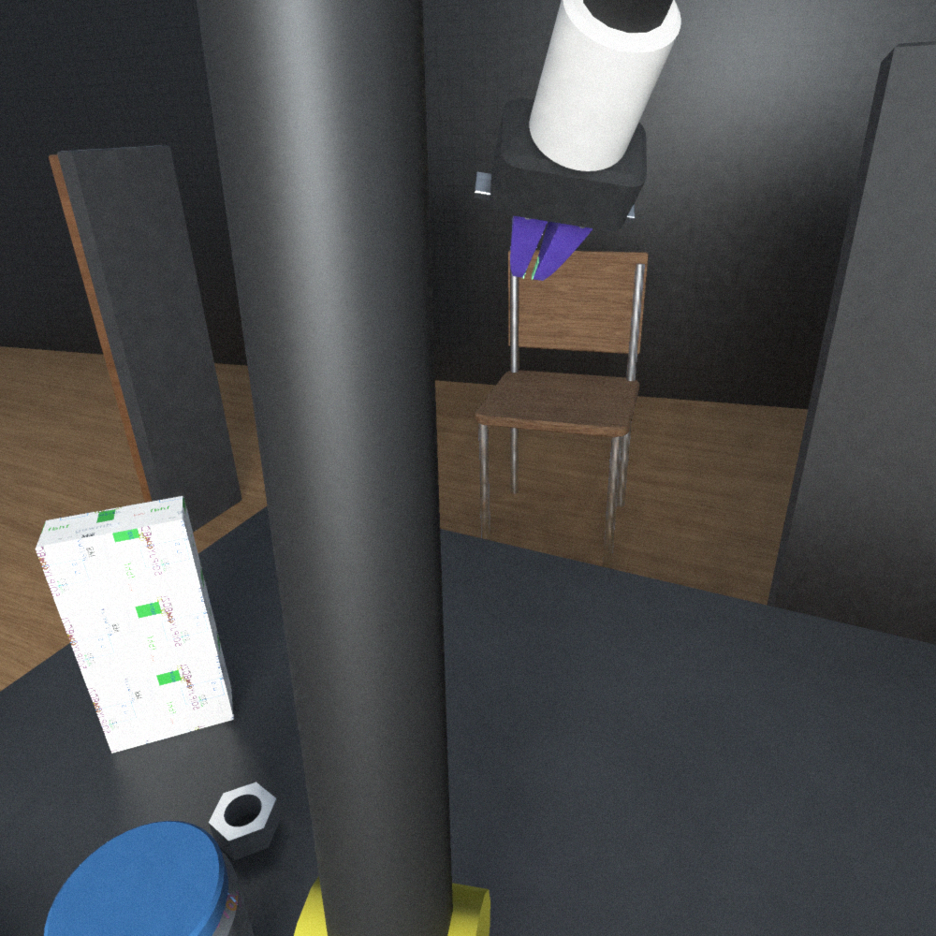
Okay, the spot at pixel <718, 398> versus the spot at pixel <27, 627>: which one's closer to the camera? Tell me briefly.
Answer: The spot at pixel <27, 627> is closer to the camera.
Could you estimate how far the nut @ <238, 809> is from the camera? Tell me briefly.
Answer: Roughly 0.48 m from the viewpoint.
the box @ <138, 620> or the spot at pixel <735, 39> nearer to camera
Tell me briefly.
Answer: Should be the box @ <138, 620>.
is the spot at pixel <165, 914> further away than 0.6 m from cam
Answer: Nope.
